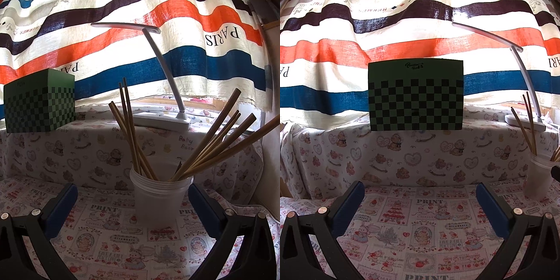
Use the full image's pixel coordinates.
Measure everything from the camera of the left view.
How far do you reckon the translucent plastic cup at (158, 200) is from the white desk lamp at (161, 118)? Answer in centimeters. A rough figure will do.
~15 cm
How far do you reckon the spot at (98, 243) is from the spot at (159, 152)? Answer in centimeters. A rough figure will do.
~20 cm
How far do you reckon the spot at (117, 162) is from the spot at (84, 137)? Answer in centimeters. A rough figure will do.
~9 cm
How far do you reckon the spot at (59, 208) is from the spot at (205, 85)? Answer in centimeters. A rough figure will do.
~30 cm
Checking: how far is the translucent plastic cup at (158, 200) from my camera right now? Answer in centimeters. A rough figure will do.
It's 16 cm away.
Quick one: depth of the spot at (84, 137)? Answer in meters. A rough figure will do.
I'd estimate 0.25 m.
